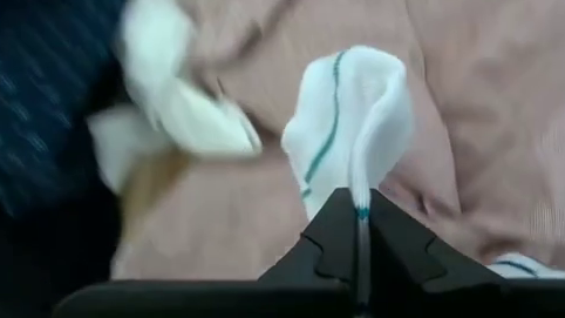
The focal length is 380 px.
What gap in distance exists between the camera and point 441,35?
216 mm

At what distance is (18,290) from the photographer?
0.27 metres

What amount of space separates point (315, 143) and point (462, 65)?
13.4 cm

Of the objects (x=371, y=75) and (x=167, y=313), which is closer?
(x=167, y=313)

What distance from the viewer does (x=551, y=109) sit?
0.19 m

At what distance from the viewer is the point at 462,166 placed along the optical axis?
0.20 m

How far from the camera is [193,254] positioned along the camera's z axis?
0.686 ft

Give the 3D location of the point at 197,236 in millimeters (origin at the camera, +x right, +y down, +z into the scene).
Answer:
(-45, 42, 212)

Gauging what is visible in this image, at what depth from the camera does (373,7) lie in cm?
21.0

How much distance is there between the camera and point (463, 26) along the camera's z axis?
211 millimetres

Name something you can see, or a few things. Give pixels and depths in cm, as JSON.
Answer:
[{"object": "fabric", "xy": [358, 195], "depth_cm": 9.6}]

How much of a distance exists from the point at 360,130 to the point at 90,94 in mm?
192

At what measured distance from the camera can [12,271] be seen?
261mm

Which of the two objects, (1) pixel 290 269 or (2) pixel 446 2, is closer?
(1) pixel 290 269

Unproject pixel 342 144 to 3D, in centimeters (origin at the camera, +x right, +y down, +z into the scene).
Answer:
(1.9, -0.4, 11.5)

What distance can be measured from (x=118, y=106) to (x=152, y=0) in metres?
0.07

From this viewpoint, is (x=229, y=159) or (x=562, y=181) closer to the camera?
(x=562, y=181)

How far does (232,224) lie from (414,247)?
15.1 centimetres
